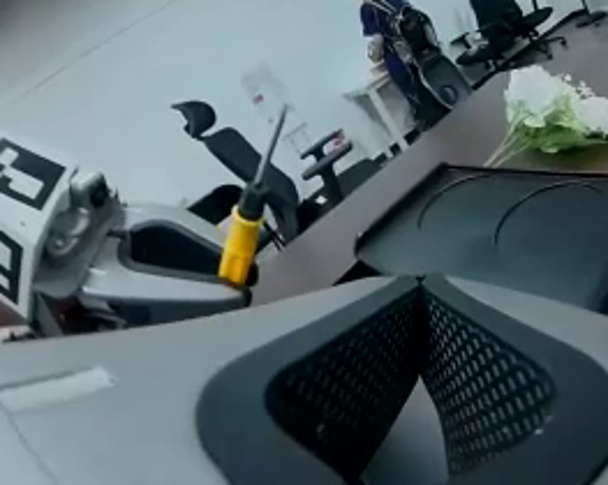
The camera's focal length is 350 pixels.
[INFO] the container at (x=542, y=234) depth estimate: 19.6 cm
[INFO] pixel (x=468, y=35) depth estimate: 274.2 cm
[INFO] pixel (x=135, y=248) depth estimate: 26.8 cm
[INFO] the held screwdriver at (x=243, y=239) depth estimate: 22.5 cm
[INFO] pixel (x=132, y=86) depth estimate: 262.7 cm
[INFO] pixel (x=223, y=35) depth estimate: 257.1 cm
